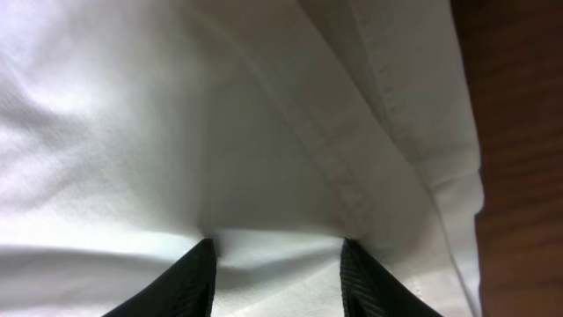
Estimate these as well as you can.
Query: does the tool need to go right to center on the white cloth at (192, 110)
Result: No.
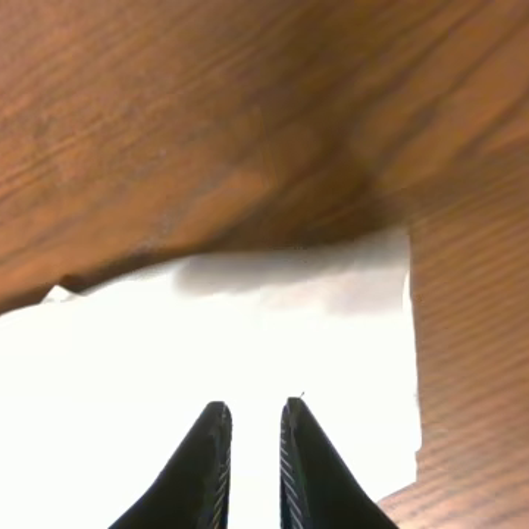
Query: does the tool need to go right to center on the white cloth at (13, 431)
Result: No.
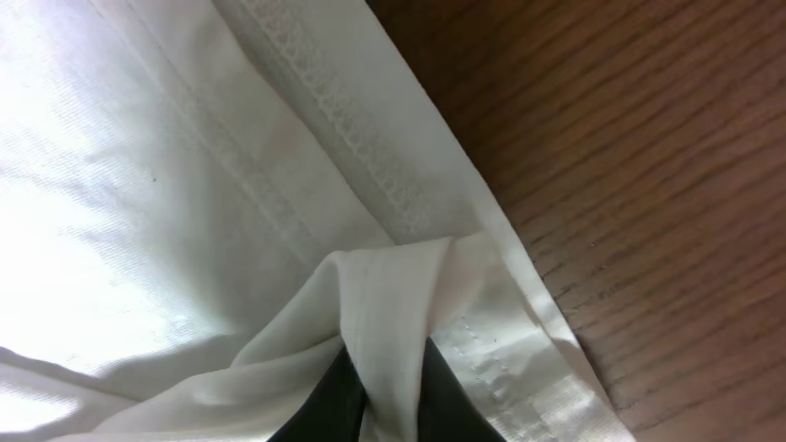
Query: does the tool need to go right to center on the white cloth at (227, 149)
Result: No.
